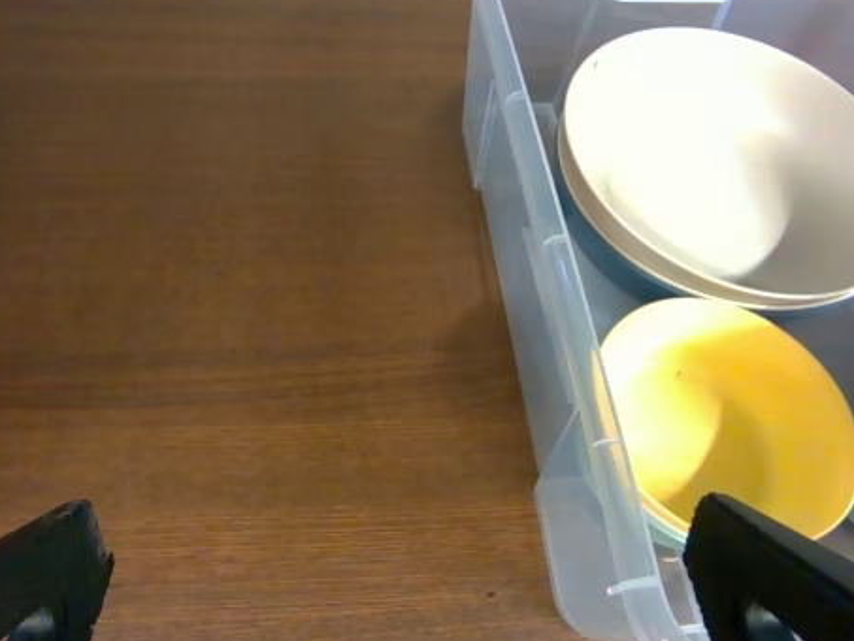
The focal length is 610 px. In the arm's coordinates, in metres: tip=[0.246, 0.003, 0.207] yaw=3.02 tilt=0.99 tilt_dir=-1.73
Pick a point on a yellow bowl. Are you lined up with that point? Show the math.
Yellow bowl: at (738, 427)
Spot straight below the gripper: (373, 629)
Offset right in the image ≈ 0.191 m
Offset up in the image ≈ 0.096 m
Image right, in the arm's axes = (cos(yaw), sin(yaw)) = (cos(3.02), sin(3.02)) = (-0.993, 0.121)
Image up, in the arm's axes = (-sin(yaw), cos(yaw)) = (-0.121, -0.993)
Move = offset right × image right + offset up × image up = 0.191 × (-0.993, 0.121) + 0.096 × (-0.121, -0.993) = (-0.201, -0.072) m
Target = tip + move = (0.246, 0.003) + (-0.201, -0.072) = (0.045, -0.069) m
Distance to move = √((-0.201)² + (-0.072)²) = 0.214 m
Lined up (within 0.02 m)? 0.214 ≥ 0.02, so no
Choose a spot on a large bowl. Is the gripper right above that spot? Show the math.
Large bowl: at (743, 168)
Spot straight below the gripper: (373, 629)
Offset right in the image ≈ 0.239 m
Offset up in the image ≈ 0.275 m
Image right, in the arm's axes = (cos(yaw), sin(yaw)) = (cos(3.02), sin(3.02)) = (-0.993, 0.121)
Image up, in the arm's axes = (-sin(yaw), cos(yaw)) = (-0.121, -0.993)
Move = offset right × image right + offset up × image up = 0.239 × (-0.993, 0.121) + 0.275 × (-0.121, -0.993) = (-0.271, -0.244) m
Target = tip + move = (0.246, 0.003) + (-0.271, -0.244) = (-0.025, -0.241) m
Distance to move = √((-0.271)² + (-0.244)²) = 0.365 m
Lined up (within 0.02 m)? 0.365 ≥ 0.02, so no
